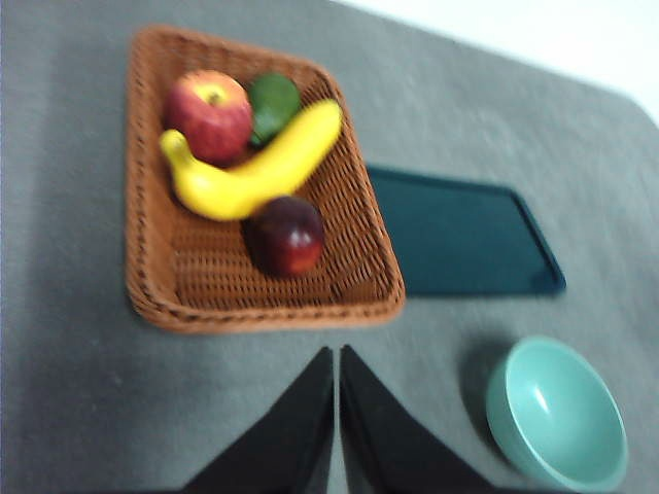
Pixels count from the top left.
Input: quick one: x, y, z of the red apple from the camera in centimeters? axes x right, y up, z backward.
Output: (-10.0, 10.2, -35.7)
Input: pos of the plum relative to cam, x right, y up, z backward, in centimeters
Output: (-3.5, 1.0, -34.0)
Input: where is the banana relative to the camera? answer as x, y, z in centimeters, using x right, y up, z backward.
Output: (-6.4, 6.3, -37.9)
